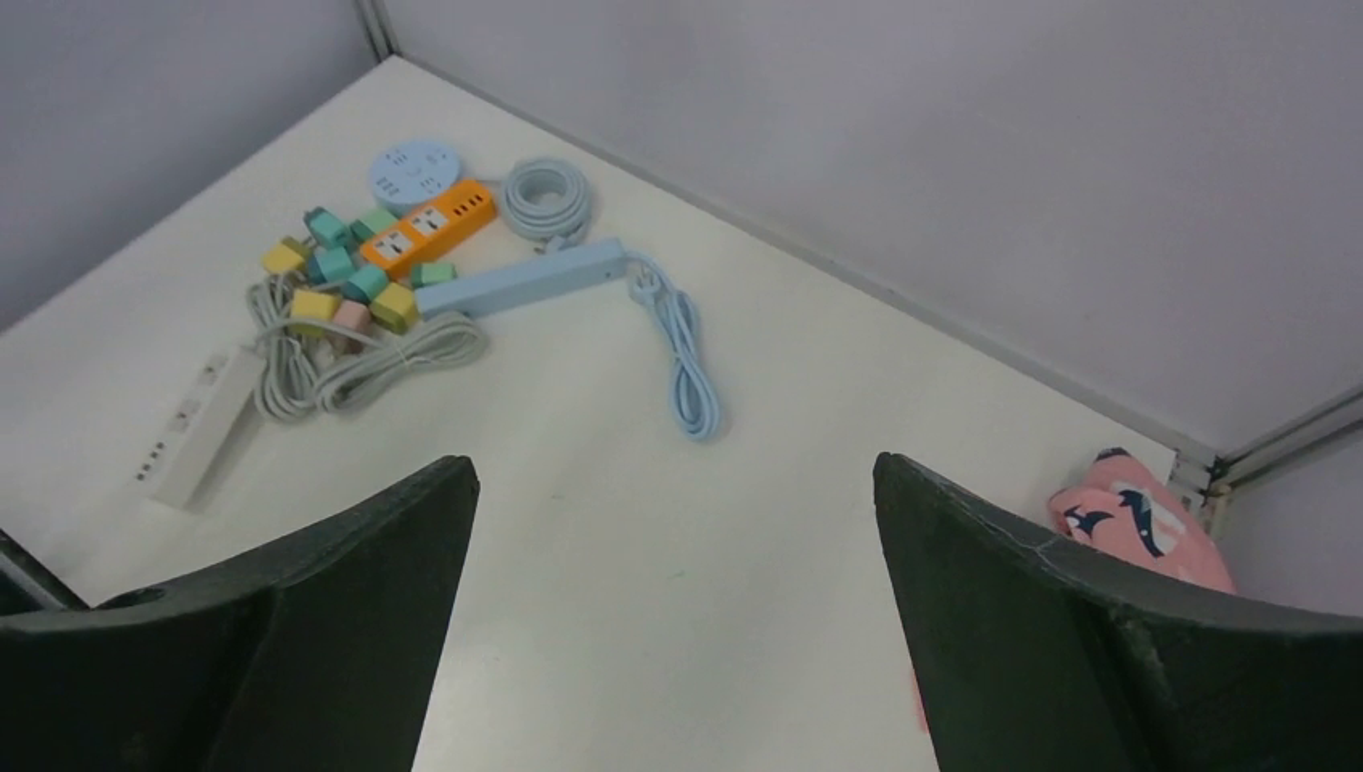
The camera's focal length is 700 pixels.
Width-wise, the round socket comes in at 0.109 m.
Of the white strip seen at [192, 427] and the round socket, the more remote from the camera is the round socket.
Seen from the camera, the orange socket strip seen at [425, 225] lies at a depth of 0.783 m.
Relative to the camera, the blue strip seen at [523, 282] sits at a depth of 0.745 m.
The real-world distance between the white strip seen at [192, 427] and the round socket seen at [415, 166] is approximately 0.383 m.
